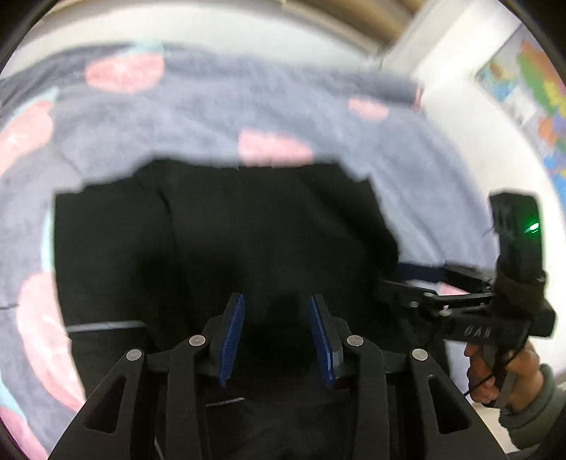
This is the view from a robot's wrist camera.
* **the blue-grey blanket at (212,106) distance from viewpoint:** 36 cm
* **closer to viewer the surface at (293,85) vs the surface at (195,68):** the surface at (195,68)
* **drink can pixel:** not in frame
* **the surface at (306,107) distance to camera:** 47 cm
